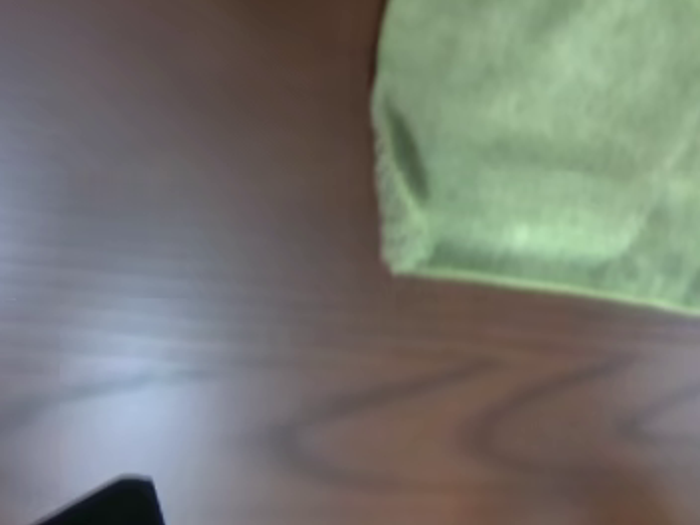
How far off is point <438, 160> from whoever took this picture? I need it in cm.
About 24 cm
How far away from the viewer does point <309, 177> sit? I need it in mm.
About 235 mm
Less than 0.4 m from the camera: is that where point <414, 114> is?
Yep
